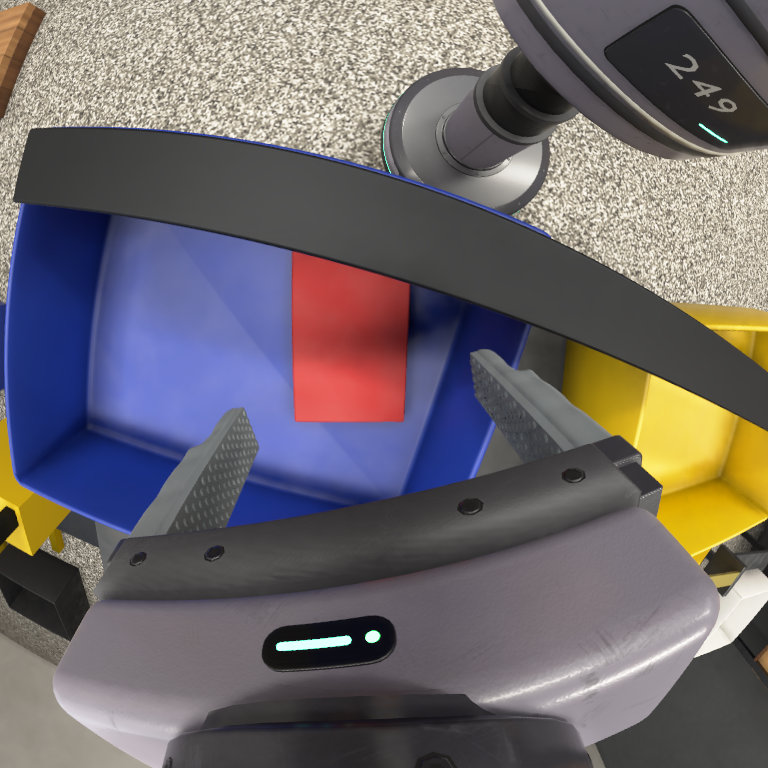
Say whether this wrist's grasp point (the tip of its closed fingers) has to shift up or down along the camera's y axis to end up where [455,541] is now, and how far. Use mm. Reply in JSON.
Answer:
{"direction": "down", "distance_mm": 17}

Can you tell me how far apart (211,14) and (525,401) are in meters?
1.521

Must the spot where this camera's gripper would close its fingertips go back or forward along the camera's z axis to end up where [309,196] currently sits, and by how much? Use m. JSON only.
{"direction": "back", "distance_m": 0.047}

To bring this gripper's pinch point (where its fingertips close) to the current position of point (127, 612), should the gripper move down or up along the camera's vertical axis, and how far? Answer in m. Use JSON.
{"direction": "down", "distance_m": 0.033}

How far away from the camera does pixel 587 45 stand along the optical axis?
0.590ft

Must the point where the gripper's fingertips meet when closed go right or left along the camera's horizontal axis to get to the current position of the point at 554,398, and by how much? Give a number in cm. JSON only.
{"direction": "right", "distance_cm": 6.6}

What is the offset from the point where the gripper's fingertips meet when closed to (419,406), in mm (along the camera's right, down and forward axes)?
(42, 10, 145)

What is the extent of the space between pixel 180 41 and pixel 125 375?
1304mm

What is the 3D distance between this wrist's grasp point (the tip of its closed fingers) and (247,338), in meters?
0.160

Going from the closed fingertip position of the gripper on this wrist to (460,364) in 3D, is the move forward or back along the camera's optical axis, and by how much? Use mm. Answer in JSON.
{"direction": "forward", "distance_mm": 108}

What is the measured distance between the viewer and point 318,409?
1.016 ft

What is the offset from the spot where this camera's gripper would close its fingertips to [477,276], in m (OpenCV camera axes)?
(0.050, -0.053, -0.032)

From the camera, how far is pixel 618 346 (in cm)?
16.8

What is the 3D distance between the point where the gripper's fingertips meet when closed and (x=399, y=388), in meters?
0.128

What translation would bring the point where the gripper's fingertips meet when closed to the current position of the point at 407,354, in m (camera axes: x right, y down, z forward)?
(0.031, -0.033, 0.132)

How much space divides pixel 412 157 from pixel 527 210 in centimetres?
49.6

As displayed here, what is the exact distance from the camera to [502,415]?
0.471ft

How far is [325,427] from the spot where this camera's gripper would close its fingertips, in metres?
0.151

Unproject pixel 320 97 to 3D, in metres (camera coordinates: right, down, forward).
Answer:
(-0.190, -0.855, 0.938)

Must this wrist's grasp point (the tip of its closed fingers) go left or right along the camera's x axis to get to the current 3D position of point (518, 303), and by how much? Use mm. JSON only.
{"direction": "right", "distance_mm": 69}
